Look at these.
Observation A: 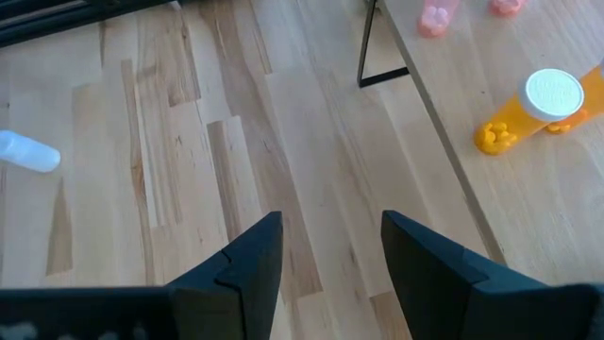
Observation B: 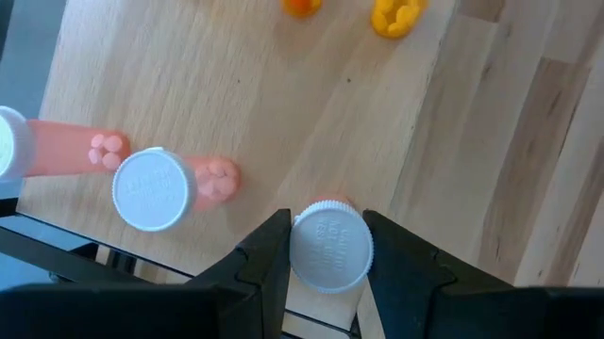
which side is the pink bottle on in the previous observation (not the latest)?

right

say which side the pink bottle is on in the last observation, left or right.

left

